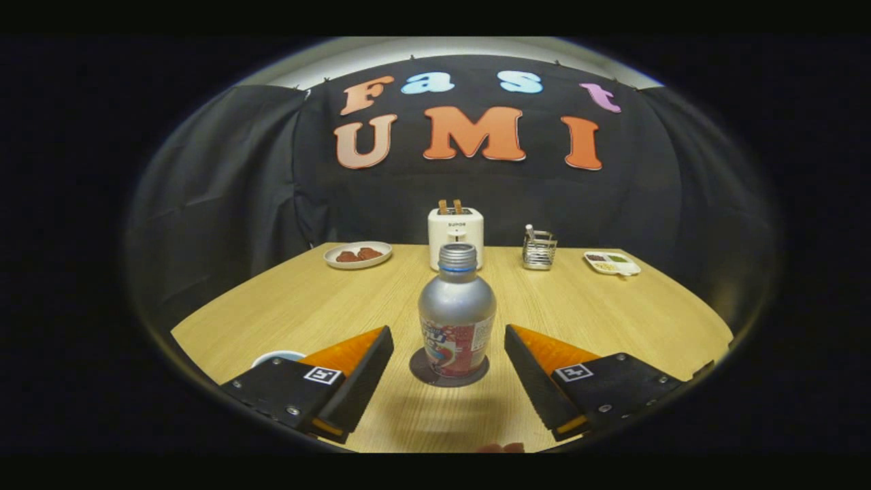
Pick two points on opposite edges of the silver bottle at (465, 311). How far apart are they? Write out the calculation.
True span ≈ 6.8 cm
Edges: (418, 305), (494, 316)
Apparent span = √((494 - 418)² + (316 - 305)²) = 77 px
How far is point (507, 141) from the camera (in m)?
0.68
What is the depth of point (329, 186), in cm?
88.1
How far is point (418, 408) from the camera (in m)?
0.18
